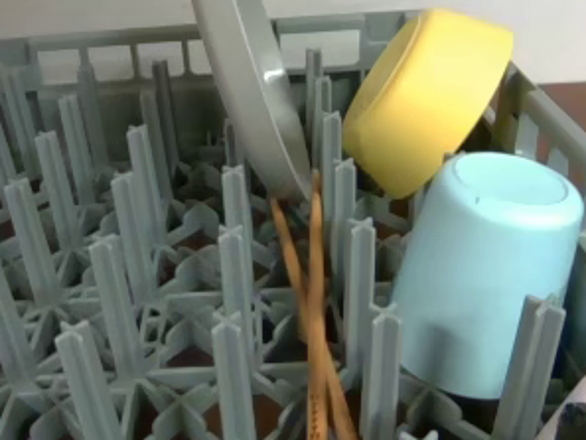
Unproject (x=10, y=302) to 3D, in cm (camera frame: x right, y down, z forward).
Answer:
(-12.6, 3.7, 27.7)

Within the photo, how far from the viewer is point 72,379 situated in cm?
22.6

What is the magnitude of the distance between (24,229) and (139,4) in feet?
1.053

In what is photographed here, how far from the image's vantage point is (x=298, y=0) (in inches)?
22.31

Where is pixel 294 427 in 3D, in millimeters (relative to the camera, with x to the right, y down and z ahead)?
(0, 89, 278)

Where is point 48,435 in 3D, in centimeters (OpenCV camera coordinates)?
(-10.7, 9.4, 27.1)

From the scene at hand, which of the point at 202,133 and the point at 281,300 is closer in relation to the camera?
the point at 281,300

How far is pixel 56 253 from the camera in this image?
37.8 centimetres

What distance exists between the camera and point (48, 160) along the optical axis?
1.166 ft

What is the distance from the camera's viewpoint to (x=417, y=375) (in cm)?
29.1

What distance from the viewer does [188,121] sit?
0.507 m

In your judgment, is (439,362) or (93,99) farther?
(93,99)

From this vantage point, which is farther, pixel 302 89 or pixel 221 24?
pixel 302 89

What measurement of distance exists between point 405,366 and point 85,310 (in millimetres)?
172

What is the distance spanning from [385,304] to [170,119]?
8.75 inches

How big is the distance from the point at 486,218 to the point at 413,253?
40 millimetres

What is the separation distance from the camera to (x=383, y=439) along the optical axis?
0.814ft

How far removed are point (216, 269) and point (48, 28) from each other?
0.345m

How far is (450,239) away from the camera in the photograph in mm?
250

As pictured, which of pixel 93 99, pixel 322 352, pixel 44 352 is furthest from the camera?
pixel 93 99

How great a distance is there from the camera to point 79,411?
0.234 metres

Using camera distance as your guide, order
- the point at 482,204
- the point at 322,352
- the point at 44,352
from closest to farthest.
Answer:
1. the point at 482,204
2. the point at 322,352
3. the point at 44,352

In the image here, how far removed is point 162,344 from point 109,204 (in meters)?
0.143
